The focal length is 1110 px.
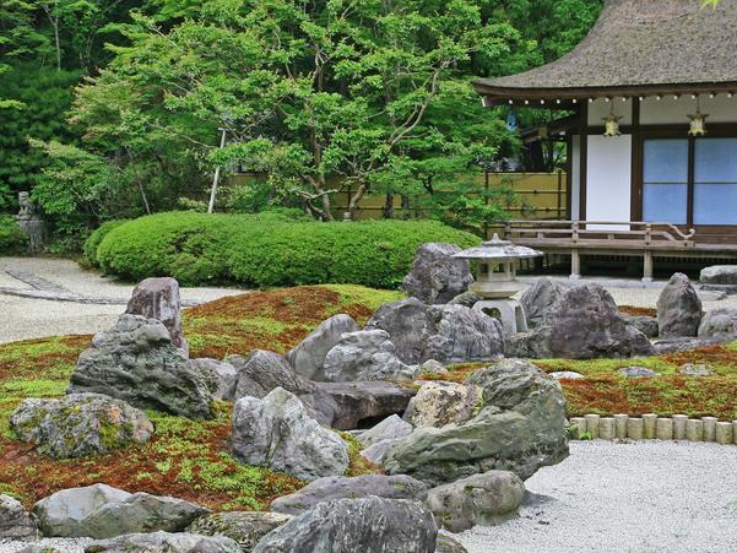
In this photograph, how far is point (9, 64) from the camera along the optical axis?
29.0m

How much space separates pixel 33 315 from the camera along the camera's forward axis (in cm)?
1538

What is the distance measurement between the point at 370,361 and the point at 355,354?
0.17 metres

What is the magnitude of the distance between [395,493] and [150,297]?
15.3 ft

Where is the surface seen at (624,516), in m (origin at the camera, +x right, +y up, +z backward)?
(1.56, -1.48, -6.94)

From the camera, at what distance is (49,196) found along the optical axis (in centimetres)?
2562

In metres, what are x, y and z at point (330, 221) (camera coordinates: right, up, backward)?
(-0.74, 1.06, -21.35)

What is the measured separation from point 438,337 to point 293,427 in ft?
17.4

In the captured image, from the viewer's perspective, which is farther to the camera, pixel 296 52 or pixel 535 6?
pixel 535 6

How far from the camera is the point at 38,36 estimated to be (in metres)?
28.6

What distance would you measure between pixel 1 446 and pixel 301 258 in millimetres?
12374

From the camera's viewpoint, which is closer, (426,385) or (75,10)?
(426,385)

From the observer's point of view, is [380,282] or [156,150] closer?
[380,282]

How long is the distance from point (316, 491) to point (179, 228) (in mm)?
14683

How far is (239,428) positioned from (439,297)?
346 inches

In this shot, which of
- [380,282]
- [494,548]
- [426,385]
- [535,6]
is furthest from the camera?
[535,6]

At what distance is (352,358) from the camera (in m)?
10.7

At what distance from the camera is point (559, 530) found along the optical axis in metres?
6.62

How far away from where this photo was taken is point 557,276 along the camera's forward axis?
73.6ft

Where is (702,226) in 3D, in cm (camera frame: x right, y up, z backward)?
(645, 97, -2220)

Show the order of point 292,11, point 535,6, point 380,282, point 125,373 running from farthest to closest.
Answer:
point 535,6 > point 292,11 > point 380,282 > point 125,373

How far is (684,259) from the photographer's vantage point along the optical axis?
73.5ft

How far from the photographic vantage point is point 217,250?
20.2 meters
